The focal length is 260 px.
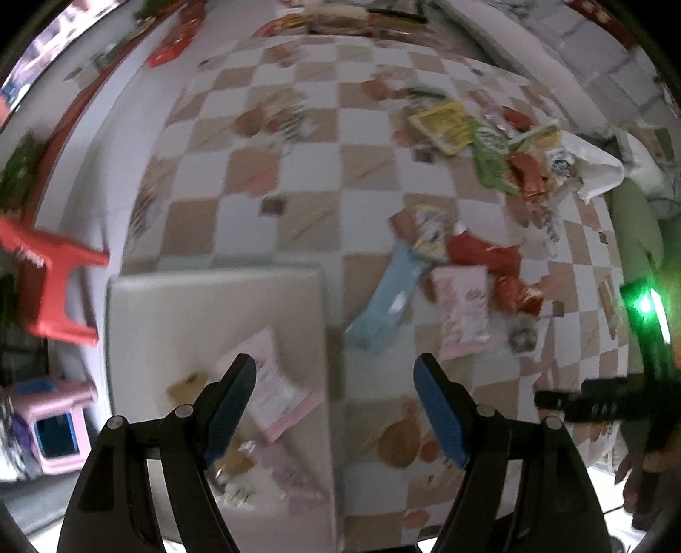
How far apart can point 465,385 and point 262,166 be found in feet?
1.00

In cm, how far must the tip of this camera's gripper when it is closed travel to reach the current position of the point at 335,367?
9.3

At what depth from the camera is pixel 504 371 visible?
0.721 feet

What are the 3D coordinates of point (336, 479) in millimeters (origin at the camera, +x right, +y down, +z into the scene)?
(2, 176, 198)

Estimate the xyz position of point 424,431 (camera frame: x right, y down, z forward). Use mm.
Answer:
(83, 131, 209)

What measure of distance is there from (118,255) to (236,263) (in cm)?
96.3

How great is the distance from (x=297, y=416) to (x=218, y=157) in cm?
28.0

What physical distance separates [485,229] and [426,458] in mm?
244

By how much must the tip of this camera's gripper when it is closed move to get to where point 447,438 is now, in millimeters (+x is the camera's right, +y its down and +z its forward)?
(37, 14, -60)

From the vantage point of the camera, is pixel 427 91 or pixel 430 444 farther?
pixel 427 91

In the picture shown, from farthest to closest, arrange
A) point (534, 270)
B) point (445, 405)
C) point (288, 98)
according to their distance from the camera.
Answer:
point (288, 98) → point (534, 270) → point (445, 405)

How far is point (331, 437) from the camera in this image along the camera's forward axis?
8.13 inches

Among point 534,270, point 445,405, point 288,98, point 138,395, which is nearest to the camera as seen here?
point 445,405

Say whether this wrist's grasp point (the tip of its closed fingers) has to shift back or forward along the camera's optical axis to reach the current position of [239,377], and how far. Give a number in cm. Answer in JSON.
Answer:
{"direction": "back", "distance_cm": 3.8}

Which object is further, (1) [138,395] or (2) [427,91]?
(2) [427,91]

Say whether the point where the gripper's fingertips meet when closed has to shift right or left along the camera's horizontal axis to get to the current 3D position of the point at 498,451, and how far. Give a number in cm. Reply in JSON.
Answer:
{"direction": "right", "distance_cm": 4.5}

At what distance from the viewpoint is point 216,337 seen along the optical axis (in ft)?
0.69

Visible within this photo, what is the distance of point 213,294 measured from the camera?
218 mm

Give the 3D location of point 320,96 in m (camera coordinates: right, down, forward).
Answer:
(-0.019, -0.254, 0.274)

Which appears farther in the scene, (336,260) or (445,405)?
(336,260)

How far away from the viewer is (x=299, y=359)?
0.21 m

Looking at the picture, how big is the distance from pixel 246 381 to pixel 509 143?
1.344 feet

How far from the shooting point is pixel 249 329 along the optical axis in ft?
0.70

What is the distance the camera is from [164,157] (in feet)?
0.81

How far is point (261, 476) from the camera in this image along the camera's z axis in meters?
0.19

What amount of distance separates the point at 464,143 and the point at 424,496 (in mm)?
405

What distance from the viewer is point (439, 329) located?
226 mm
